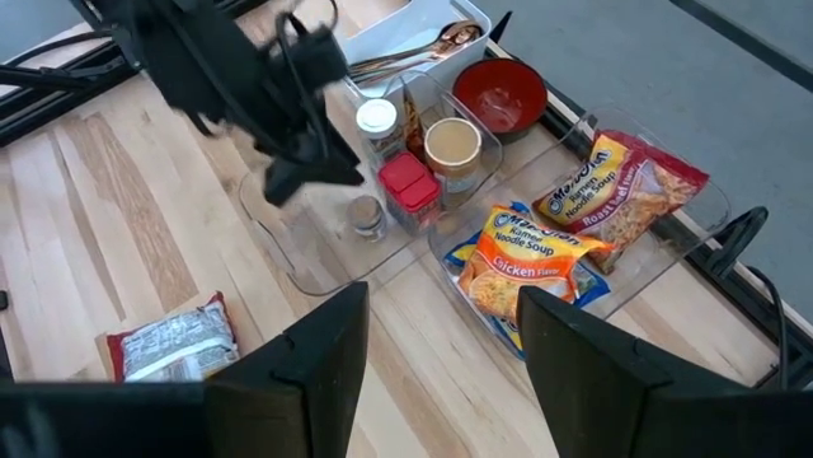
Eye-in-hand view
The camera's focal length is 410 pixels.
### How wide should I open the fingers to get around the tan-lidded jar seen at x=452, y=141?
5.3 centimeters.

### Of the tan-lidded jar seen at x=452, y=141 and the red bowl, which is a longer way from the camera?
The red bowl.

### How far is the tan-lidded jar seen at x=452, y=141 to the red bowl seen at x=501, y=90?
15.5 centimeters.

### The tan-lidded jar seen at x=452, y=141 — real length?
8.1 centimeters.

